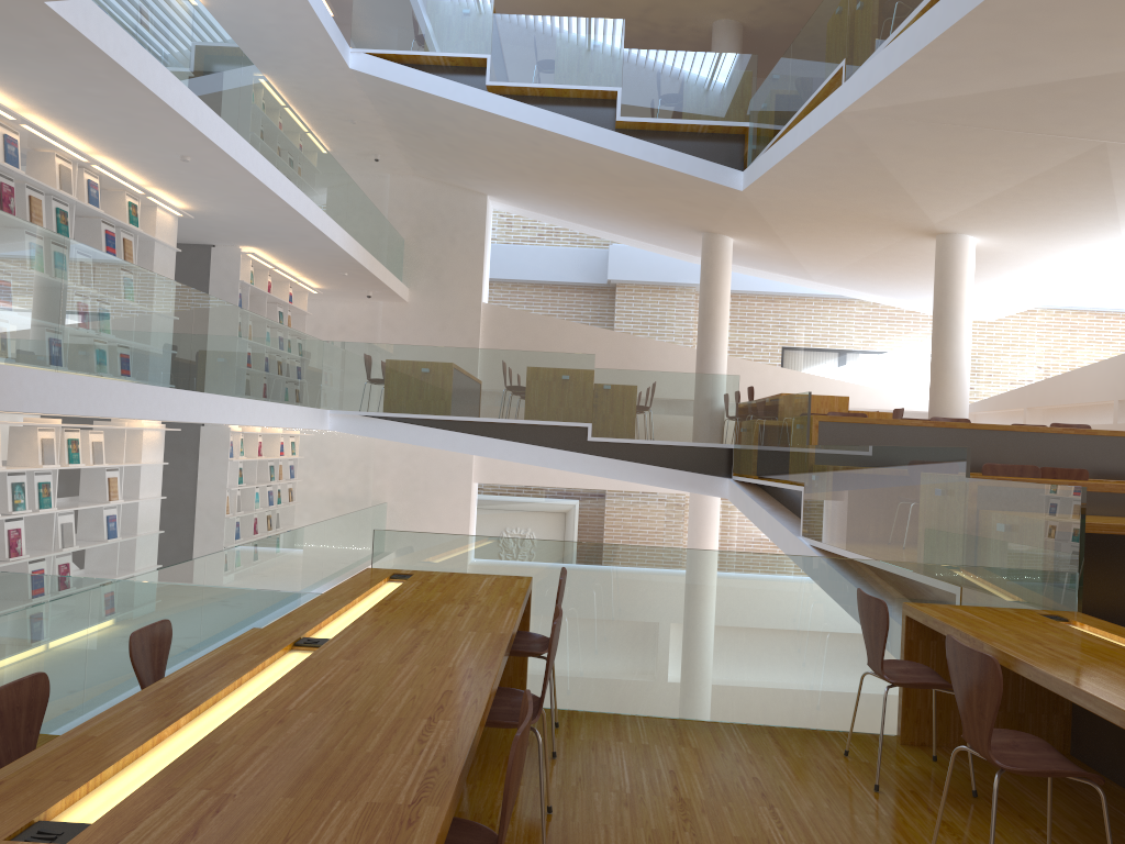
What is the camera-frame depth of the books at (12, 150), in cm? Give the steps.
Edge pixels: (10, 135), (12, 166)
Real size across the view: about 21.5 cm
Size in pixels = sqrt((12 - 10)^2 + (166 - 135)^2) = 31 px
Focal length: about 970 px
Depth = focal length * real size / size in pixels = 970 * 21.5 / 31 = 672.7 cm
